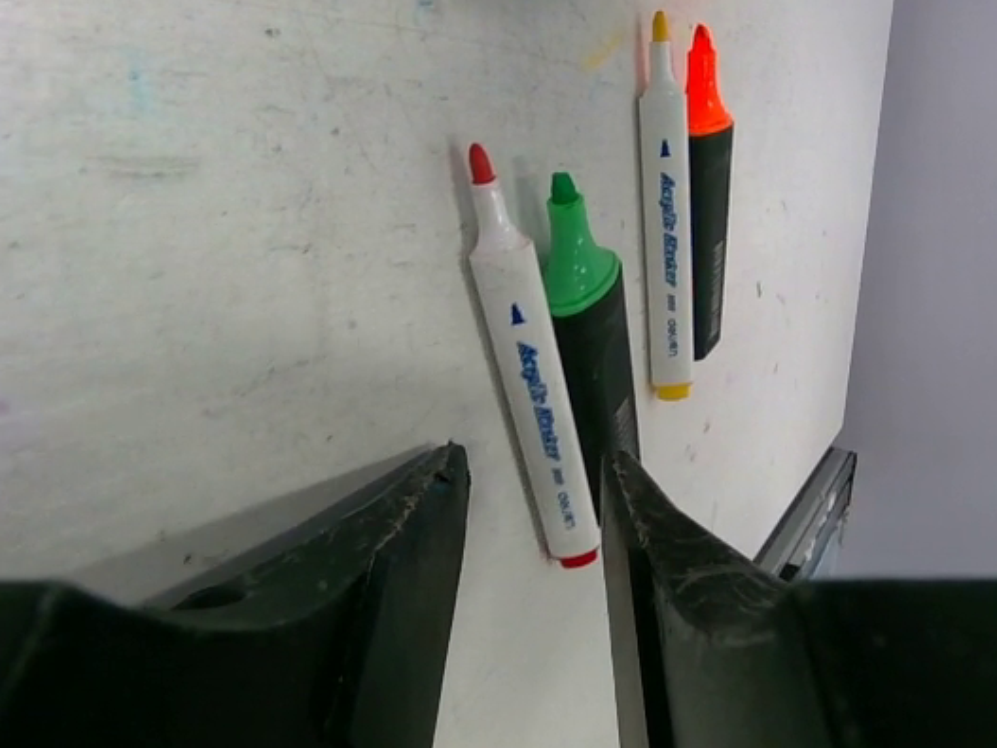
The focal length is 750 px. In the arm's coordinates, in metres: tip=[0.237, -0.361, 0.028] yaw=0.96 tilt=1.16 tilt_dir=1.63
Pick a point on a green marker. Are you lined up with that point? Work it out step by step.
Green marker: pixel (583, 271)
Going straight down, the gripper lands at: (467, 452)
Gap right in the picture ≈ 0.025 m
Gap up in the picture ≈ 0.036 m
Picture right, in the arm's axes = (cos(yaw), sin(yaw)) = (cos(0.96), sin(0.96)) = (0.574, 0.819)
Picture up, in the arm's axes = (-sin(yaw), cos(yaw)) = (-0.819, 0.574)
Move = gap right * picture right + gap up * picture up = 0.025 * (0.574, 0.819) + 0.036 * (-0.819, 0.574) = (-0.015, 0.041) m
New position = tip + move = (0.237, -0.361) + (-0.015, 0.041) = (0.222, -0.320) m
Distance to move = sqrt((-0.015)^2 + 0.041^2) = 0.044 m
Lined up (within 0.02 m)? 0.044 >= 0.02, so no
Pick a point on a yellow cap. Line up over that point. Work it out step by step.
Yellow cap: pixel (672, 392)
Going straight down, the gripper lands at: (467, 452)
Gap right in the picture ≈ 0.096 m
Gap up in the picture ≈ -0.011 m (measured in the arm's xy plane; from this camera angle, the point appears above the landing spot)
Picture right, in the arm's axes = (cos(yaw), sin(yaw)) = (cos(0.96), sin(0.96)) = (0.574, 0.819)
Picture up, in the arm's axes = (-sin(yaw), cos(yaw)) = (-0.819, 0.574)
Move = gap right * picture right + gap up * picture up = 0.096 * (0.574, 0.819) + (-0.011) * (-0.819, 0.574) = (0.064, 0.072) m
New position = tip + move = (0.237, -0.361) + (0.064, 0.072) = (0.301, -0.289) m
Distance to move = sqrt(0.064^2 + 0.072^2) = 0.096 m
Lined up before the move (within 0.02 m)? 0.096 >= 0.02, so no
